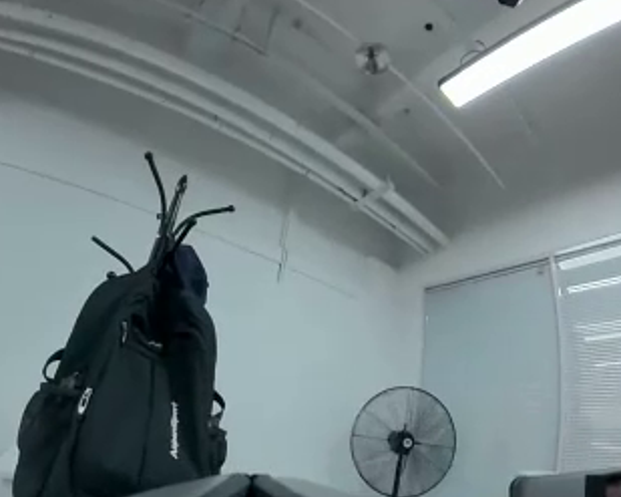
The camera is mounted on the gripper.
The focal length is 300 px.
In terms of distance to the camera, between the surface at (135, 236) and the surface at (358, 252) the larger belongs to the surface at (358, 252).
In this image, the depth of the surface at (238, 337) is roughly 176 cm.
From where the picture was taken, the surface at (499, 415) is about 180 cm away.
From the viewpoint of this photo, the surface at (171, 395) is 45 cm away.
